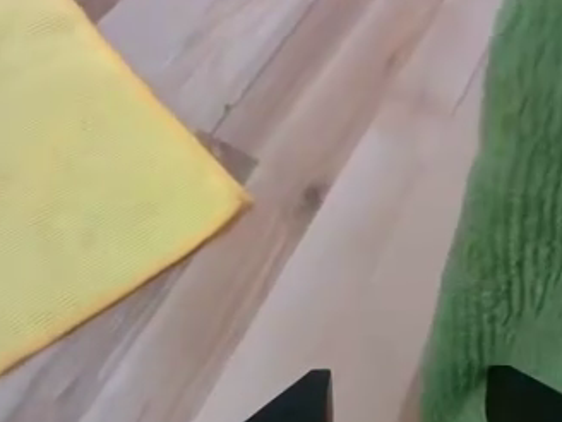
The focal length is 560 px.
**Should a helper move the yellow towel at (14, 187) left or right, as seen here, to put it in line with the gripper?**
Right

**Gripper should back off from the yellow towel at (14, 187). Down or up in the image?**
Down

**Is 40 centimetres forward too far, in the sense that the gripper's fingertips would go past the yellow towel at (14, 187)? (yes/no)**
Yes

